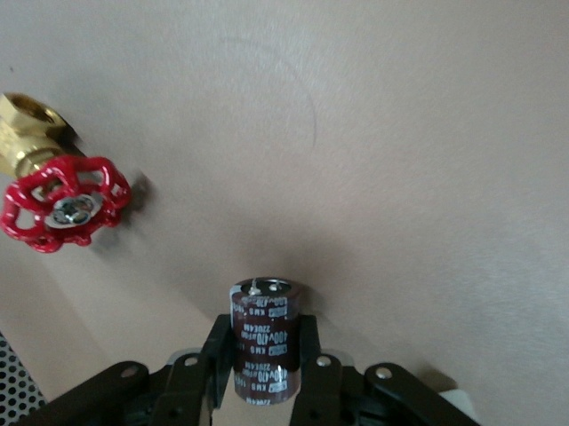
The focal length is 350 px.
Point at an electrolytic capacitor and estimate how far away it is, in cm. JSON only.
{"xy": [264, 341], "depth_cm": 14.1}
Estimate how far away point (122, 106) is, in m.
0.17
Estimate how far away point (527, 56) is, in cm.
13.5
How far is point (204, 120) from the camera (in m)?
0.16
